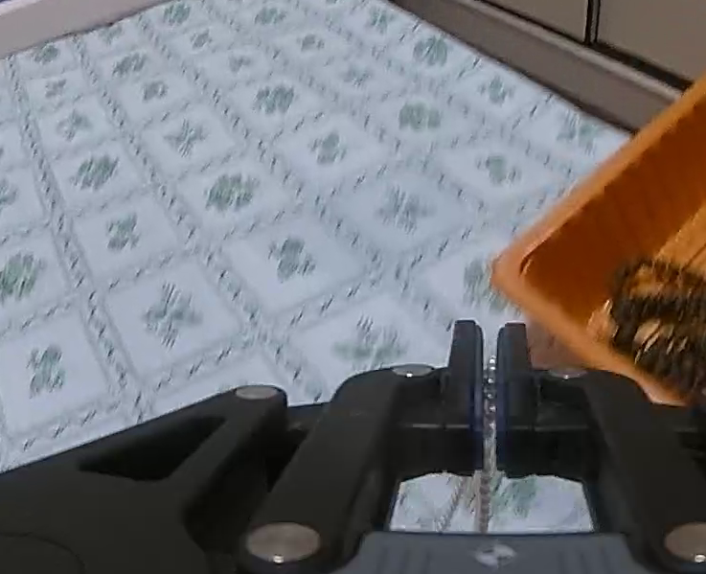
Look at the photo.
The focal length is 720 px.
Comparing the spot at (29, 59) with the spot at (544, 545), the object at greater depth is the spot at (29, 59).
The distance between the lens and the spot at (346, 10) is 78 centimetres.
The distance between the lens and the spot at (296, 286) is 45 centimetres.
Seen from the camera, of the spot at (282, 493) and the spot at (585, 418) the further one is the spot at (585, 418).
The camera sees the spot at (606, 431) at a depth of 8 centimetres.
The segment joining the spot at (29, 59) and the spot at (585, 418) has a length of 83 centimetres.
